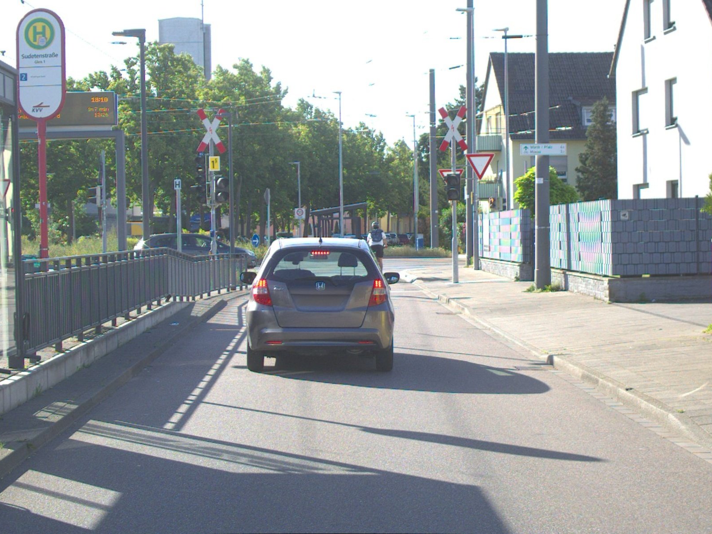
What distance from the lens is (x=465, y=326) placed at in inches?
1005

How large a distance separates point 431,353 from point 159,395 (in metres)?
6.06

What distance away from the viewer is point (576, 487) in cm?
954

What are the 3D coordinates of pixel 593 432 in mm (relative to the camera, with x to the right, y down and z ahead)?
(1899, 1317, 12235)

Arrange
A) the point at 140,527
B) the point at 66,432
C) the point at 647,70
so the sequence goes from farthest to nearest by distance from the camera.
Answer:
the point at 647,70 → the point at 66,432 → the point at 140,527

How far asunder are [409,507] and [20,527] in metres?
2.22

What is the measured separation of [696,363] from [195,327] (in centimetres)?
911

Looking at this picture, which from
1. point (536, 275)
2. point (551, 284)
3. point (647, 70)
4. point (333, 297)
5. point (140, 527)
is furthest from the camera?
point (647, 70)

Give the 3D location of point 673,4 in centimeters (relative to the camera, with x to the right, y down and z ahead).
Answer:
(945, -776, 4553)

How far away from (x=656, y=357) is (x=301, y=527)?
33.4ft

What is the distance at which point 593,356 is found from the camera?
18.2m

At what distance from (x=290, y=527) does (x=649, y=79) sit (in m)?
41.9

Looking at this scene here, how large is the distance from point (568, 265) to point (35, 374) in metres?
23.3

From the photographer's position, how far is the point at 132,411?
526 inches

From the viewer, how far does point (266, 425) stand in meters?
12.5

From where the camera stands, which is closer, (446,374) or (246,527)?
(246,527)

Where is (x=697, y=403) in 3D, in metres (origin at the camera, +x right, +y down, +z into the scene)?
(2.94, 1.17, 13.18)

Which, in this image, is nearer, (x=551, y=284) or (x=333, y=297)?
(x=333, y=297)

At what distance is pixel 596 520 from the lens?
8.44 meters

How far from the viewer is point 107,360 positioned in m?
17.2

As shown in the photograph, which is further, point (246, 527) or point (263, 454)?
point (263, 454)

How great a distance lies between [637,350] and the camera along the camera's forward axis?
18499mm

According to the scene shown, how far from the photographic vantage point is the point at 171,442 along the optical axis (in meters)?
11.3
